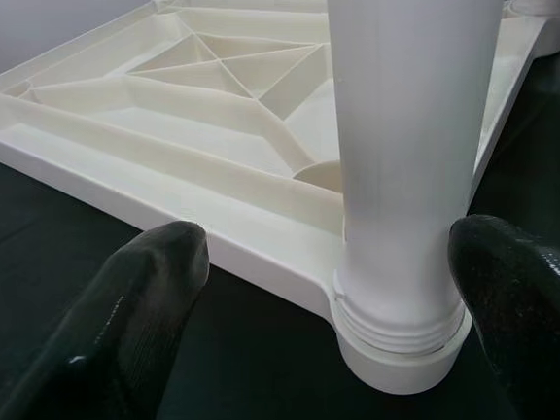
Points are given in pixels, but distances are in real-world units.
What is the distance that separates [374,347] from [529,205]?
14.4 centimetres

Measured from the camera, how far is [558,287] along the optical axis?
2.43 inches

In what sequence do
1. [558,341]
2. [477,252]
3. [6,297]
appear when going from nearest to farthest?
1. [558,341]
2. [477,252]
3. [6,297]

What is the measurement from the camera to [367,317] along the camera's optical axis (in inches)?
4.86

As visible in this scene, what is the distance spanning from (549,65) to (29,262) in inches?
16.69

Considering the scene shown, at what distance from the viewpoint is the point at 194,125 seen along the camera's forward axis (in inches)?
11.53

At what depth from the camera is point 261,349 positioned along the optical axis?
165mm

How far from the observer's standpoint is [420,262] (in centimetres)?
10.8

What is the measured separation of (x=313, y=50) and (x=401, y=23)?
226 mm

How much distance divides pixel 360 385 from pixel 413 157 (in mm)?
95

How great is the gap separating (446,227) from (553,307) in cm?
4.3

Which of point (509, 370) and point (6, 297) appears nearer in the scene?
point (509, 370)

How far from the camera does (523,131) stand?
266mm

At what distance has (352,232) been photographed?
4.53 inches

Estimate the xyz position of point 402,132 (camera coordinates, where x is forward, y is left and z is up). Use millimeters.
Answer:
(89, -28, 18)

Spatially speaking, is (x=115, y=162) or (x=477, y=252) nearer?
(x=477, y=252)

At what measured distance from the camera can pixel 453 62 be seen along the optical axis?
0.081 metres

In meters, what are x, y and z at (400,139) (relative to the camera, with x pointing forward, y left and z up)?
(0.090, -0.028, 0.016)

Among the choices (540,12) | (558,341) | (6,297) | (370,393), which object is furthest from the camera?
(540,12)

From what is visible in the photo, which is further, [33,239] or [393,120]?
[33,239]

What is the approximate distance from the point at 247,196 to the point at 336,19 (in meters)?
0.129

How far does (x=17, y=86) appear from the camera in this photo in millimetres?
343

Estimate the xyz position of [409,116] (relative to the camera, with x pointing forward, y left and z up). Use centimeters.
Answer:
(8.6, -2.9, 2.1)
